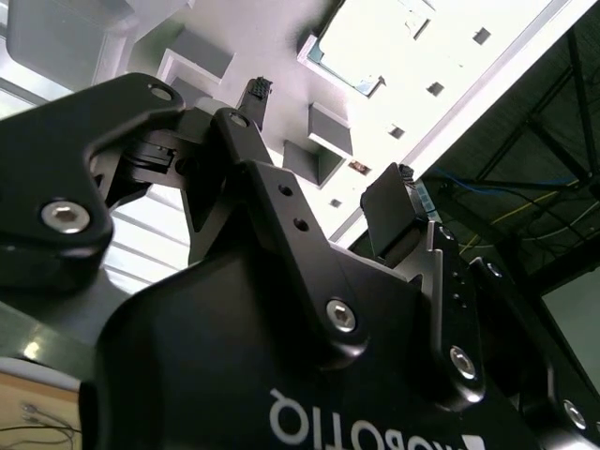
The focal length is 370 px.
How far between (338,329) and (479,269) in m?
0.08

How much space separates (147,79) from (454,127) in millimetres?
234

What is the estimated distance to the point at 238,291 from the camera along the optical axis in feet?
0.24

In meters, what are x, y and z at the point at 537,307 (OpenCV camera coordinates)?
(0.790, 0.274, 1.211)

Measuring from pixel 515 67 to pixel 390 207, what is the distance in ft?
0.56

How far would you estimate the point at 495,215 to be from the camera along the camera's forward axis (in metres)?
1.35

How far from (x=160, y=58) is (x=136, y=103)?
17.5 cm

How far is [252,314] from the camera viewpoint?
72mm

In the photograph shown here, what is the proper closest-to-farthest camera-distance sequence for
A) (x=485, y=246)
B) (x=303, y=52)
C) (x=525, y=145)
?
(x=303, y=52) < (x=525, y=145) < (x=485, y=246)

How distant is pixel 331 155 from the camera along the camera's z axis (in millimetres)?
262

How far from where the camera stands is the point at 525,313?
11.3cm

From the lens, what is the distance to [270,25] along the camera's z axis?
0.23 metres

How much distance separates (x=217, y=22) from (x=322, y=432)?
234 mm

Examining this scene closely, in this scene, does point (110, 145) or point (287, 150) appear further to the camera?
point (287, 150)

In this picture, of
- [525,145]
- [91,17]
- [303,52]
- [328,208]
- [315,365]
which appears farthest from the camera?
[525,145]

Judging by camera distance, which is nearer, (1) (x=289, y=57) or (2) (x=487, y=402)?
(2) (x=487, y=402)

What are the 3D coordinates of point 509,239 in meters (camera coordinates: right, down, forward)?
(0.817, 0.061, 1.425)

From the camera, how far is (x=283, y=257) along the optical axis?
7.7 centimetres

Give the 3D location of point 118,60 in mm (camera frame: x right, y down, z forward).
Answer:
(-54, -49, 110)

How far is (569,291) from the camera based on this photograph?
1.14 metres

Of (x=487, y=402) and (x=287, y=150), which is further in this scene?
(x=287, y=150)

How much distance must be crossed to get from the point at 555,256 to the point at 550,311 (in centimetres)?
40.9

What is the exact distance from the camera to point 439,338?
0.08m
